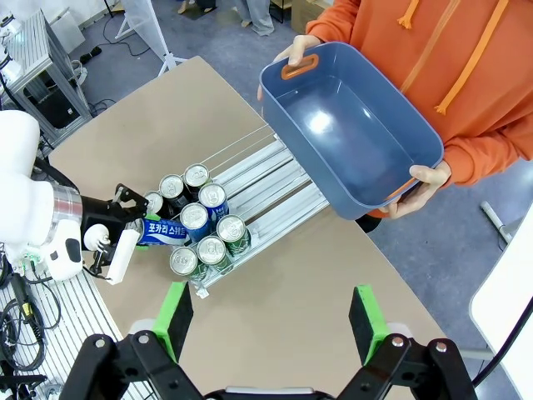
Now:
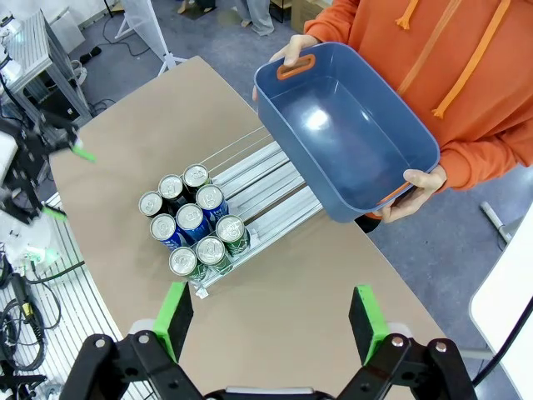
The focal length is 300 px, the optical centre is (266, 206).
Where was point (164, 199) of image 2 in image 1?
[165, 199]
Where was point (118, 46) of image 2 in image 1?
[118, 46]
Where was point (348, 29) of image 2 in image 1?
[350, 29]
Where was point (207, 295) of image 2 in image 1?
[208, 295]
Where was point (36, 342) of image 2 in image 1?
[35, 343]
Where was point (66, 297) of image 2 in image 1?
[66, 297]
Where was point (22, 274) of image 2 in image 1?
[21, 274]
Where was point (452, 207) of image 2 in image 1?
[452, 208]
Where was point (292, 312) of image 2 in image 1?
[293, 312]
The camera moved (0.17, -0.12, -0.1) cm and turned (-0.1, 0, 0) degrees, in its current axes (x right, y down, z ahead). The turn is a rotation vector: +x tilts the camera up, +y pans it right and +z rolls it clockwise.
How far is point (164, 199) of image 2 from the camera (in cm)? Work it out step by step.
Same point in image 1: (165, 199)
Lens distortion: small
With the camera's turn undone = (165, 199) rotated by (0.1, 0, 0) degrees = (165, 198)
Shift in x = 165 - 164 = 1 px, too small to triangulate
Estimated depth ≈ 58.8 cm
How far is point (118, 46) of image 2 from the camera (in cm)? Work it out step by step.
Same point in image 1: (118, 46)
Lens distortion: too large to triangulate
Estimated depth ≈ 217.0 cm
